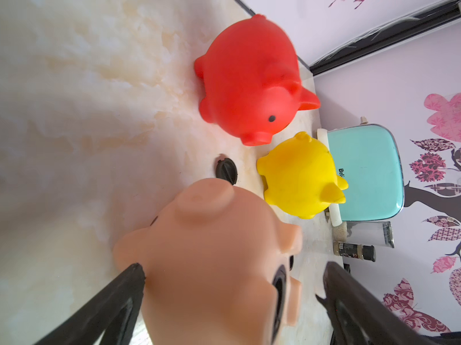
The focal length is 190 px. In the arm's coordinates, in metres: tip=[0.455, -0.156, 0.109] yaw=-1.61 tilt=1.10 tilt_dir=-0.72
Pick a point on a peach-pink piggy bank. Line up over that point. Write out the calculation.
Peach-pink piggy bank: pixel (217, 246)
Spot straight below the gripper: (231, 274)
Error right in the picture ≈ -0.007 m
Error up in the picture ≈ 0.013 m
Picture right, in the arm's axes = (cos(yaw), sin(yaw)) = (cos(-1.61), sin(-1.61)) = (-0.039, -0.999)
Picture up, in the arm's axes = (-sin(yaw), cos(yaw)) = (0.999, -0.039)
Move = error right · picture right + error up · picture up = -0.007 · (-0.039, -0.999) + 0.013 · (0.999, -0.039) = (0.013, 0.006) m
New position = tip + move = (0.455, -0.156) + (0.013, 0.006) = (0.468, -0.150) m
Distance to move = √(0.013² + 0.006²) = 0.014 m
Lined up before the move (within 0.02 m)? 0.014 < 0.02, so yes
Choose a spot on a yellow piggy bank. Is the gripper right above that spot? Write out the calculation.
Yellow piggy bank: pixel (297, 167)
Spot straight below the gripper: (231, 274)
Error right in the picture ≈ 0.172 m
Error up in the picture ≈ 0.095 m
Picture right, in the arm's axes = (cos(yaw), sin(yaw)) = (cos(-1.61), sin(-1.61)) = (-0.039, -0.999)
Picture up, in the arm's axes = (-sin(yaw), cos(yaw)) = (0.999, -0.039)
Move = error right · picture right + error up · picture up = 0.172 · (-0.039, -0.999) + 0.095 · (0.999, -0.039) = (0.088, -0.176) m
New position = tip + move = (0.455, -0.156) + (0.088, -0.176) = (0.543, -0.332) m
Distance to move = √(0.088² + (-0.176)²) = 0.197 m
Lined up (within 0.02 m)? 0.197 ≥ 0.02, so no
